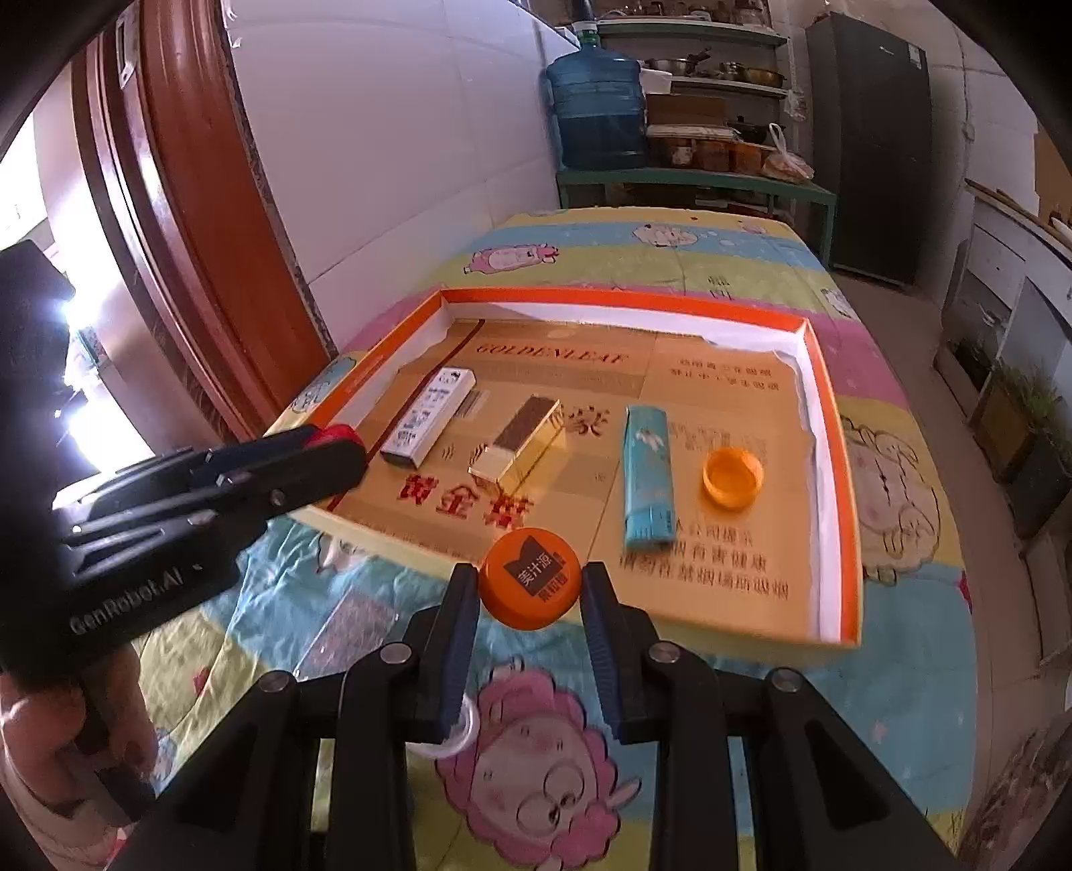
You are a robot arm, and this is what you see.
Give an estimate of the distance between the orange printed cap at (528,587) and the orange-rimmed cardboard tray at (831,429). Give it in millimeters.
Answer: 173 mm.
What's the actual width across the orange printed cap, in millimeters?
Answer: 30 mm.
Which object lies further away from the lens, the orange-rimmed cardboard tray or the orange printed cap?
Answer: The orange-rimmed cardboard tray.
